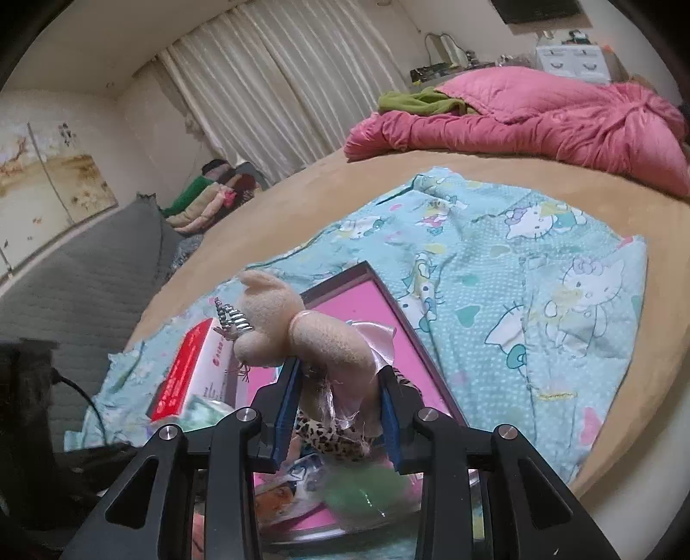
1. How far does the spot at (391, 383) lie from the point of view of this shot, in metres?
0.096 metres
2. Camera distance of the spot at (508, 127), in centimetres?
43.3 centimetres
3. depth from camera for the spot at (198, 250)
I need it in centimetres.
135.2 centimetres
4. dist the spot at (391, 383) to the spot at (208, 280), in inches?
32.5 inches
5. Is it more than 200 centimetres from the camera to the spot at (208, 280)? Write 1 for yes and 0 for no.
0
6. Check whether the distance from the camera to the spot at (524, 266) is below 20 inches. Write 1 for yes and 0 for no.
1
